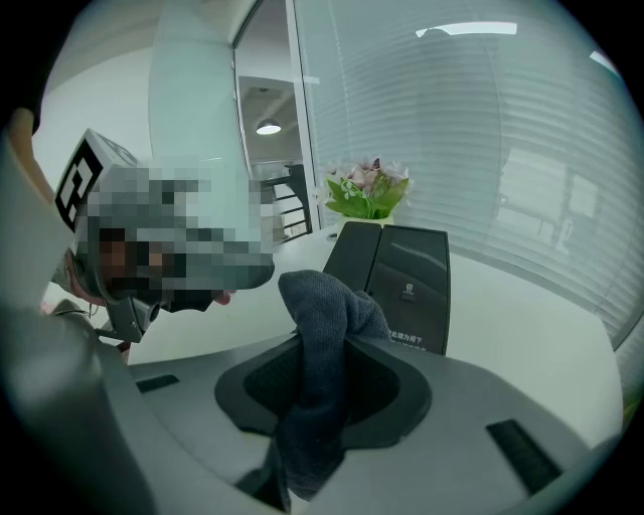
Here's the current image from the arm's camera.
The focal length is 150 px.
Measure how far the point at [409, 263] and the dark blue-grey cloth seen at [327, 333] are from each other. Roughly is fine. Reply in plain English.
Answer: Straight line: 0.10 m.
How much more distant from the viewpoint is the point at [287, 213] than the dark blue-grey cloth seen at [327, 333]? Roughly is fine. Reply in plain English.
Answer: Roughly 1.73 m.
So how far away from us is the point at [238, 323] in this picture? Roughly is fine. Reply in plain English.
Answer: That's 0.19 m.
